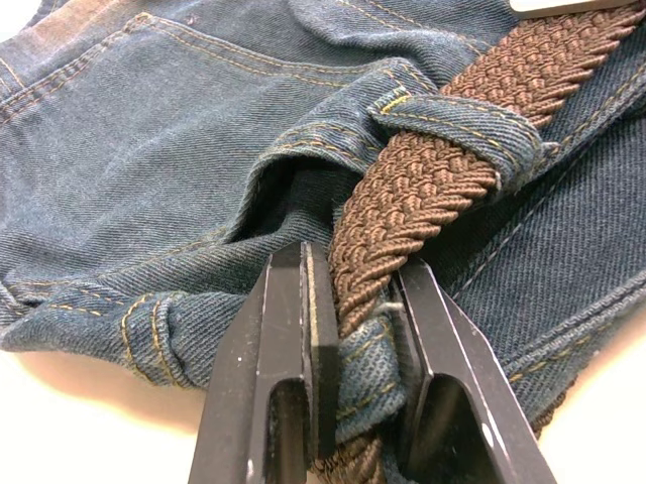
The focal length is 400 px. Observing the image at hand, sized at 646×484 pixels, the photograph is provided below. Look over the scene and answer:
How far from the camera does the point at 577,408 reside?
0.275ft

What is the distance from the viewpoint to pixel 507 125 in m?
0.074

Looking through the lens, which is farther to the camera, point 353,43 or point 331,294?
point 353,43

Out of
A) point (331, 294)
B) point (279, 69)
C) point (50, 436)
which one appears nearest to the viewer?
point (331, 294)

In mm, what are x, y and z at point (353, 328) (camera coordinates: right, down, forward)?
(5, 14, 65)

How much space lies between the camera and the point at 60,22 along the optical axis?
0.232m

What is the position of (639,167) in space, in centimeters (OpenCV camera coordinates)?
(7.1, -1.6, 8.7)

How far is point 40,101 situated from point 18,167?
41 millimetres

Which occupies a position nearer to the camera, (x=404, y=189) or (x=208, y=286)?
(x=404, y=189)

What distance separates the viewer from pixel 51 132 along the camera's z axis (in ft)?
0.563

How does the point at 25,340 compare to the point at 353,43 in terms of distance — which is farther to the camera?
the point at 353,43

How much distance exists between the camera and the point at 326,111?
102mm

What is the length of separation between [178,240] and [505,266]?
0.292ft

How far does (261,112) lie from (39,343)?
0.092m

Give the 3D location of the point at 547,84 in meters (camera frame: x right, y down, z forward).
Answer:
(0.047, -0.033, 0.082)

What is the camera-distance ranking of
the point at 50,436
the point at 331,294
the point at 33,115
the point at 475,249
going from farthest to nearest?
1. the point at 33,115
2. the point at 50,436
3. the point at 475,249
4. the point at 331,294

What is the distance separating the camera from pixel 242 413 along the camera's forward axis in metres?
0.054

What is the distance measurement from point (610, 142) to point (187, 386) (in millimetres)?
110

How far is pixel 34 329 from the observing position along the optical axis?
9.8cm

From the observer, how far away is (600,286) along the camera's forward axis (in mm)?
78

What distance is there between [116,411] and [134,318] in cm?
4.4

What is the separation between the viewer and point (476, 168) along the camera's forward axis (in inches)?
2.90

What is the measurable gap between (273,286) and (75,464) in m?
0.090
